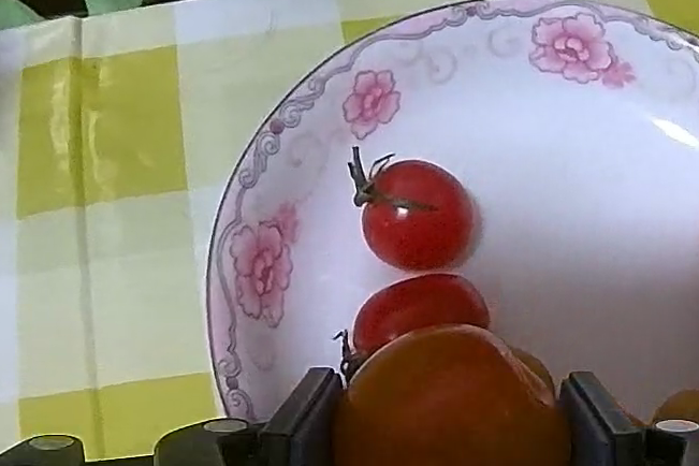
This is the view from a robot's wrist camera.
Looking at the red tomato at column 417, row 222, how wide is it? 30 millimeters.
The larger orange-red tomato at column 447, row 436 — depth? 124 millimeters.
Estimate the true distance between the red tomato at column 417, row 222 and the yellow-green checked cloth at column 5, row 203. 128 millimeters.
